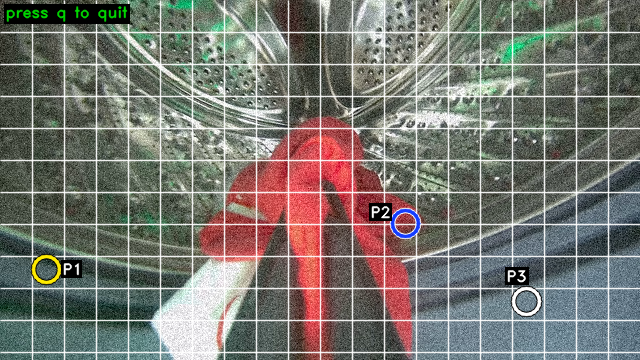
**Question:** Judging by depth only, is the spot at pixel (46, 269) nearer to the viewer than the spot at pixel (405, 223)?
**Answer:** Yes

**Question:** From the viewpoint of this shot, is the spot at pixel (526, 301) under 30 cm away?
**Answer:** Yes

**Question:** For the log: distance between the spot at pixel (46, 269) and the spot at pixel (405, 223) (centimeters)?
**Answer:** 24.2 cm

